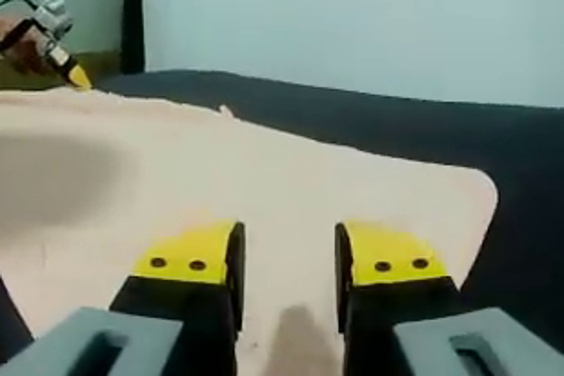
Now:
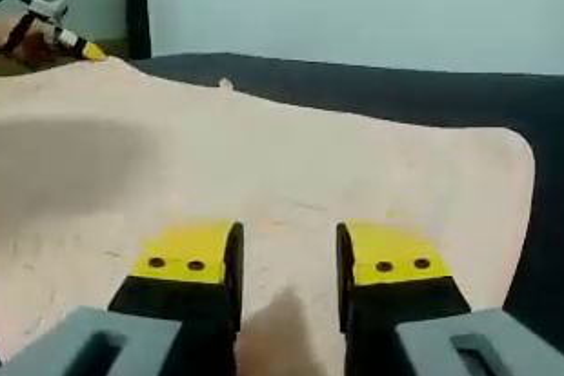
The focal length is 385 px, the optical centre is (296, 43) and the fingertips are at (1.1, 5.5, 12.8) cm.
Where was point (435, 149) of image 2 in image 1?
[408, 183]
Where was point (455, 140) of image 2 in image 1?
[427, 175]
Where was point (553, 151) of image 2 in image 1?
[516, 188]
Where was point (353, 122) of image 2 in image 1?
[337, 152]
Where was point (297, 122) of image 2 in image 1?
[283, 149]
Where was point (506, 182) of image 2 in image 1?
[467, 216]
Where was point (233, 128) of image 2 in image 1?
[226, 151]
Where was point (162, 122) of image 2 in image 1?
[160, 143]
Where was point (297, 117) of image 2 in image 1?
[284, 143]
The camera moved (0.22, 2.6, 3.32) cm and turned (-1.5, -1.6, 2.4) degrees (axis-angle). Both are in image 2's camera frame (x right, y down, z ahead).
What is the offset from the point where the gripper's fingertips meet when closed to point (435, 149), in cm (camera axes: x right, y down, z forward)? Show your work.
Same point in image 1: (408, 183)
Lens distortion: too large to triangulate
Depth by eye ≈ 26.7 cm
Right of the camera ≈ 10.4 cm
Down from the camera ≈ 8.0 cm
From the fingertips = (right, down, depth) − fingertips = (10.4, 8.0, 26.7) − (1.1, 5.5, 12.8) = (9.3, 2.5, 13.9) cm
Is that point where the fingertips would close? no
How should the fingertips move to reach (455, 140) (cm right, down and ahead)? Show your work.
Same point in image 1: (427, 175)
Lens distortion: too large to triangulate
Depth by eye ≈ 27.8 cm
Right of the camera ≈ 12.5 cm
Down from the camera ≈ 7.7 cm
From the fingertips = (right, down, depth) − fingertips = (12.5, 7.7, 27.8) − (1.1, 5.5, 12.8) = (11.4, 2.2, 15.0) cm
Is that point where the fingertips would close? no
